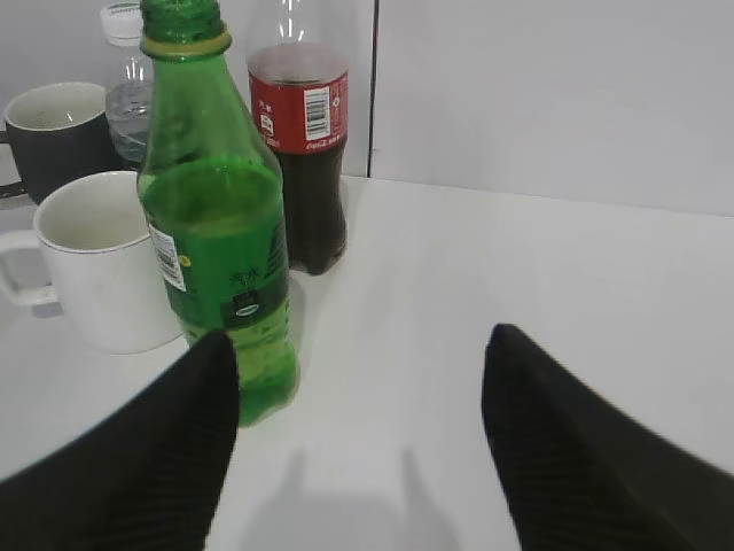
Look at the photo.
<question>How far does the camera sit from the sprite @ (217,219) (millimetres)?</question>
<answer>About 213 millimeters.</answer>
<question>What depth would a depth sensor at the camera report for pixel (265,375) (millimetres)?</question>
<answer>Depth: 286 millimeters.</answer>
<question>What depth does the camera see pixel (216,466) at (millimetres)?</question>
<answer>106 millimeters or so.</answer>
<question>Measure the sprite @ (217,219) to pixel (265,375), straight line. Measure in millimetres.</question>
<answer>Close to 105 millimeters.</answer>
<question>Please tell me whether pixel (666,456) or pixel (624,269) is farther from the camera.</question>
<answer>The farther one is pixel (624,269).</answer>
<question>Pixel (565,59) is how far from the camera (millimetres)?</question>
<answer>It's roughly 419 millimeters from the lens.</answer>
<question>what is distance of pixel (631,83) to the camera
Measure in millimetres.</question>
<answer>Roughly 425 millimeters from the viewpoint.</answer>
